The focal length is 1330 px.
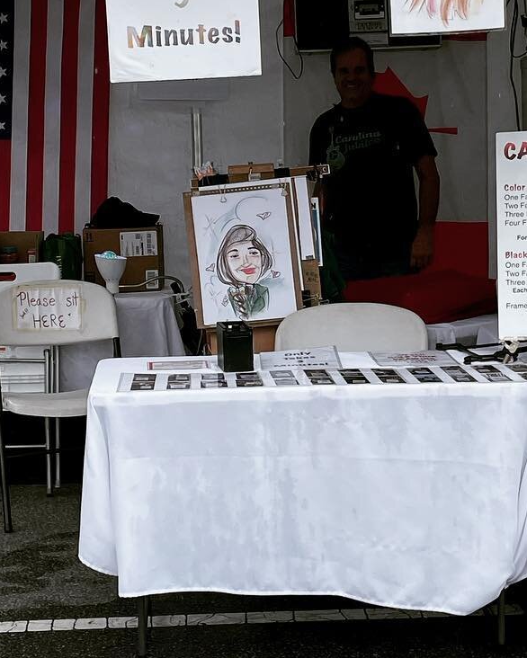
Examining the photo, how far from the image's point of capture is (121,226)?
6.80 m

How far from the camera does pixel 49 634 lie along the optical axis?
4433 mm

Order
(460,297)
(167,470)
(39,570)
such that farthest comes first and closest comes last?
(460,297) > (39,570) > (167,470)

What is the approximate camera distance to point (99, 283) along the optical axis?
21.8 feet

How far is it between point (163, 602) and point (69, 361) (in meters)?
1.75

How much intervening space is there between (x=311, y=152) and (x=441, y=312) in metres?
1.31

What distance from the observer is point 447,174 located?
7205 millimetres

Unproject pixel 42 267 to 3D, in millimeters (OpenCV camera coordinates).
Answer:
(-1039, -292, 6232)

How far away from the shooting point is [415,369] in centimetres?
438

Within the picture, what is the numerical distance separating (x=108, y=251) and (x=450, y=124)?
6.52ft

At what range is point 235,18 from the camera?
4.14 m

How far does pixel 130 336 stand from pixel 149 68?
2.41 meters

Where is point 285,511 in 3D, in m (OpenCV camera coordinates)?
(0.06, 0.54, 4.05)

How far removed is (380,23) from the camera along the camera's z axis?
23.1ft

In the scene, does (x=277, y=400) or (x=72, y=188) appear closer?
(x=277, y=400)

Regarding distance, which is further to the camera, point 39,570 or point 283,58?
point 283,58

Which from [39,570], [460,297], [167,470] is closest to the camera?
[167,470]

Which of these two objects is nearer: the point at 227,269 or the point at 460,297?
the point at 227,269

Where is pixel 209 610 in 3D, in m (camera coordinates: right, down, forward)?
(-0.19, 0.96, 4.67)

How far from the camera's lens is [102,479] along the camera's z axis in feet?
13.3

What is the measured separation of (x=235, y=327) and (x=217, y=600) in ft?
3.43

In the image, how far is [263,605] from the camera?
15.5 feet

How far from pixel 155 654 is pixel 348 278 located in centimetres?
298
